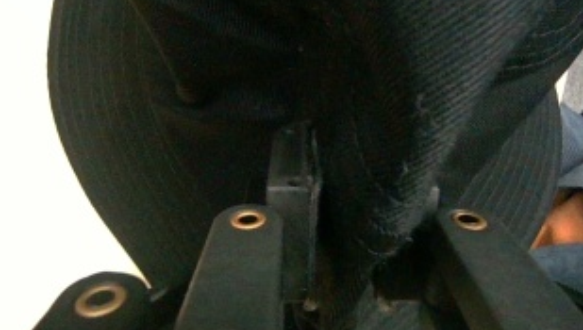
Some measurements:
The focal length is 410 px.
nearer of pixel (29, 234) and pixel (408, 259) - Pixel (408, 259)
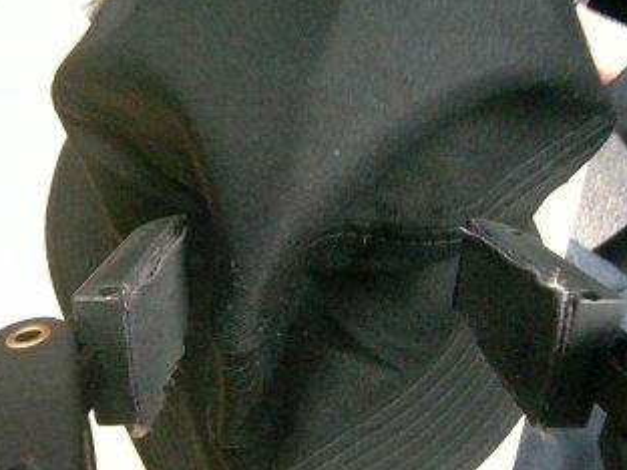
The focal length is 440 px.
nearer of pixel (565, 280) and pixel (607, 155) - Pixel (565, 280)
